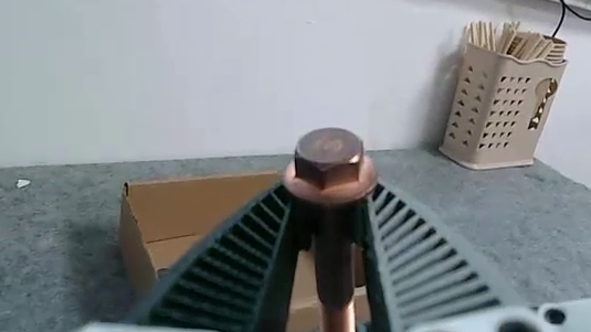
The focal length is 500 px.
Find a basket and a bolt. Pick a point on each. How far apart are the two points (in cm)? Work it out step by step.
Basket: at (500, 104), depth: about 66.1 cm
Bolt: at (331, 168), depth: about 11.0 cm
Difference in the image plane: about 20.7 cm
Depth difference = 66.1 - 11.0 = 55.1 cm
Total distance = sqrt(difference in the image plane^2 + depth difference^2) = sqrt(20.7^2 + 55.1^2) = 58.9 cm
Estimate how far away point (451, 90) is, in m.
0.697
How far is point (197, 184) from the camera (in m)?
0.374
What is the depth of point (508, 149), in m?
0.709
